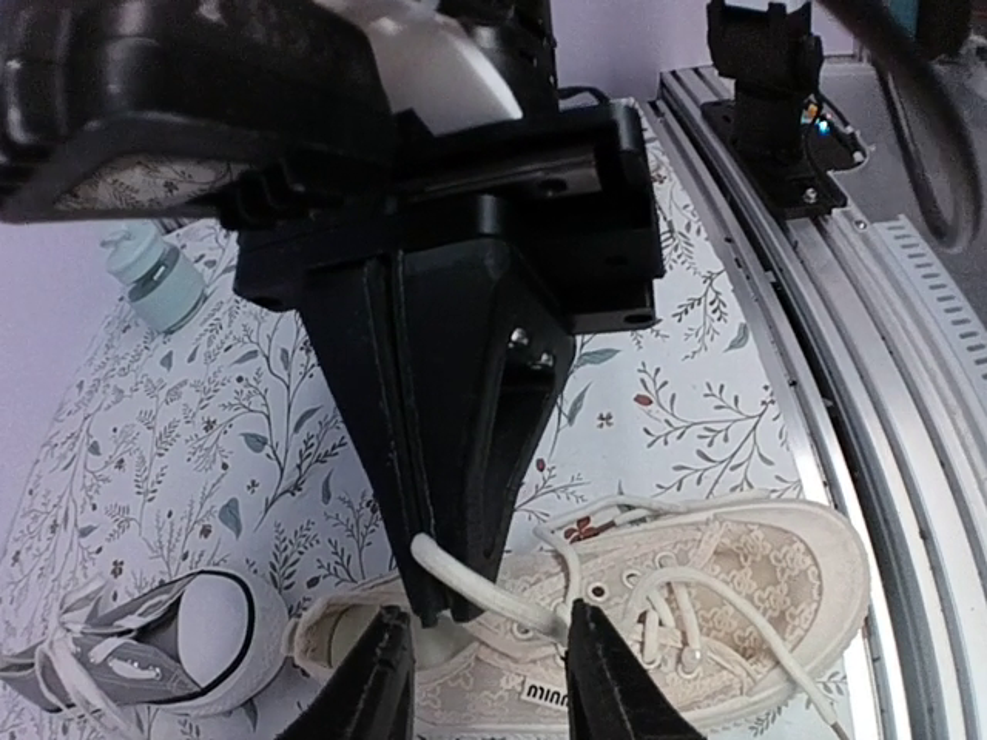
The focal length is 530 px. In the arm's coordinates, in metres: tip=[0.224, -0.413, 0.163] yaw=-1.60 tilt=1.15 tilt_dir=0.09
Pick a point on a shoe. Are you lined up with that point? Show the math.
Shoe: at (737, 600)
Going straight down, the gripper lands at: (563, 673)
Offset right in the picture ~ 0.069 m
Offset up in the picture ~ 0.021 m
Picture right, in the arm's axes = (cos(yaw), sin(yaw)) = (cos(-1.60), sin(-1.60)) = (-0.029, -1.000)
Picture up, in the arm's axes = (-sin(yaw), cos(yaw)) = (1.000, -0.029)
Move = offset right * picture right + offset up * picture up = 0.069 * (-0.029, -1.000) + 0.021 * (1.000, -0.029) = (0.019, -0.070) m
Target = tip + move = (0.224, -0.413) + (0.019, -0.070) = (0.243, -0.483) m
Distance to move = sqrt(0.019**2 + (-0.070)**2) = 0.073 m
Lined up (within 0.02 m)? 0.073 >= 0.02, so no
